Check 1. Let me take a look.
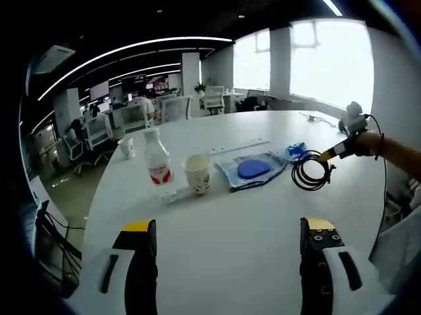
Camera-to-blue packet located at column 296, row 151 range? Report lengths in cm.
47.9 centimetres
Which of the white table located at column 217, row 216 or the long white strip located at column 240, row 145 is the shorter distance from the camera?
the white table
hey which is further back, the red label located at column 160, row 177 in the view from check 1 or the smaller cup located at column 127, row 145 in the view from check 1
the smaller cup
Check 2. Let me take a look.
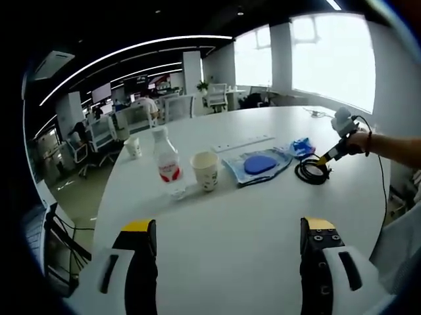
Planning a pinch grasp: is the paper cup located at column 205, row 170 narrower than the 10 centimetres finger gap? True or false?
true
